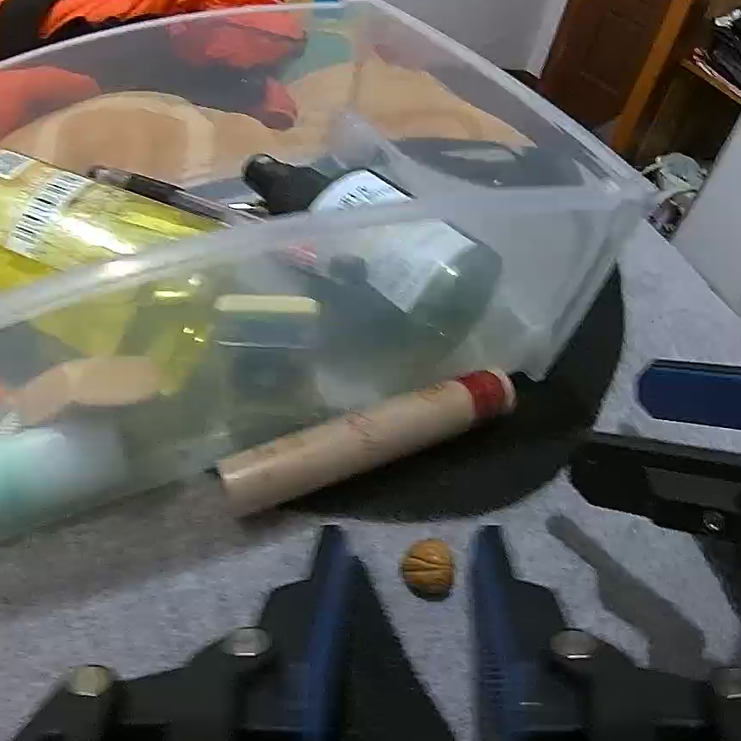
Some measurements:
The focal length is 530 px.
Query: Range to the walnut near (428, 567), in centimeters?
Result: Measured from the camera, the walnut near (428, 567) is 11.9 cm away.
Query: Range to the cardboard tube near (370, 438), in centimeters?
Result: Measured from the camera, the cardboard tube near (370, 438) is 12.9 cm away.
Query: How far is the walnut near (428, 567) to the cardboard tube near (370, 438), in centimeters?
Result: Going straight from the walnut near (428, 567) to the cardboard tube near (370, 438) covers 3.4 cm.
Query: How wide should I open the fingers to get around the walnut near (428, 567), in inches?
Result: The walnut near (428, 567) is approximately 0.5 in in width.
